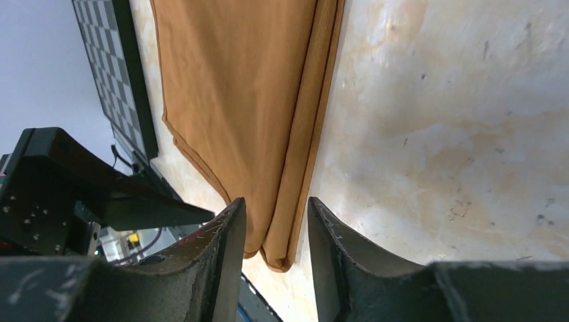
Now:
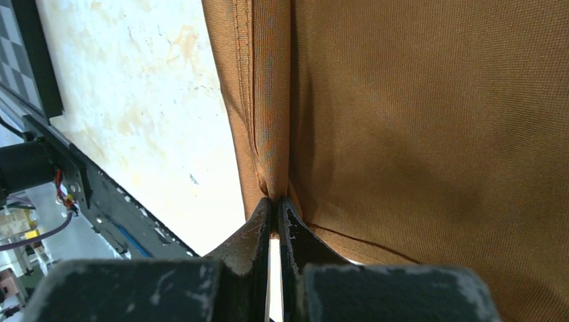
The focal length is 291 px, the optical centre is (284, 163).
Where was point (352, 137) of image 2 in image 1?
hidden
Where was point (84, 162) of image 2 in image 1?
[171, 193]
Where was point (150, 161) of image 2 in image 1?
[216, 204]
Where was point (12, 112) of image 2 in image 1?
[125, 146]
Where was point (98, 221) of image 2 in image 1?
[180, 239]
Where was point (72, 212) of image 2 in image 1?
[161, 228]
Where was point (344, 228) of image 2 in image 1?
hidden
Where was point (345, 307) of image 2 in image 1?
on the gripper
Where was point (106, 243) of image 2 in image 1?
hidden
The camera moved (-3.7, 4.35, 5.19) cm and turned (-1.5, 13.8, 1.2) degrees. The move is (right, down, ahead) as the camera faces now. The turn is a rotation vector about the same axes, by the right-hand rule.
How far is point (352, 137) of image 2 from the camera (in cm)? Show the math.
Match in image 1: hidden, so can't triangulate
Depth: about 13.1 cm
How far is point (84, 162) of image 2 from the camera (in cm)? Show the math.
Match in image 1: (171, 193)
Lens distortion: small
Without the rotation = (171, 193) rotated by (1.5, -13.8, -1.2) degrees = (81, 192)
Shift in y = 192 - 162 = 30 px
Pixels from centre = 192 - 163 = 29 px
Depth = (focal length * move down - pixels from centre * move ahead) / shift = (291 * 4.35 - 29 * 5.19) / 30 = (1265.85 - 150.51) / 30 = 1115.34 / 30 = 37.2 cm
